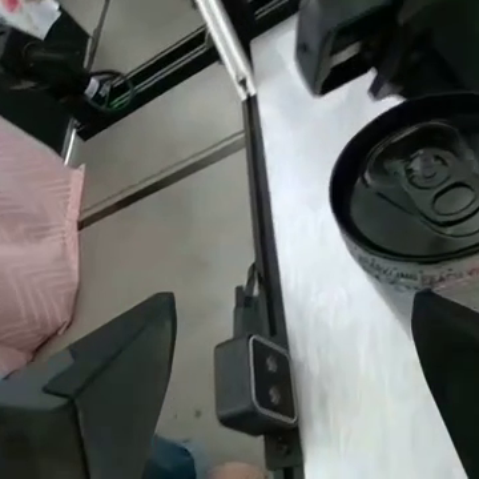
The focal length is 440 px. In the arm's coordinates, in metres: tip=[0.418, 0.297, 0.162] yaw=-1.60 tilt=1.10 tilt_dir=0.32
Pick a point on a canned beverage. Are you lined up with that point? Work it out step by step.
Canned beverage: at (445, 185)
Where the gripper would land if it went straight down: (458, 437)
Offset right in the picture: about 0.041 m, ignoring height (the point only appears left of the landing spot because of the viewpoint)
Offset up in the picture: about 0.027 m
Picture right, in the arm's axes = (cos(yaw), sin(yaw)) = (cos(-1.60), sin(-1.60)) = (-0.029, -1.000)
Picture up, in the arm's axes = (-sin(yaw), cos(yaw)) = (1.000, -0.029)
Move = offset right * picture right + offset up * picture up = 0.041 * (-0.029, -1.000) + 0.027 * (1.000, -0.029) = (0.026, -0.042) m
Goal = tip + move = (0.418, 0.297) + (0.026, -0.042) = (0.444, 0.255) m
Distance to move = sqrt(0.026^2 + (-0.042)^2) = 0.049 m
Lined up (within 0.02 m)? 0.049 >= 0.02, so no
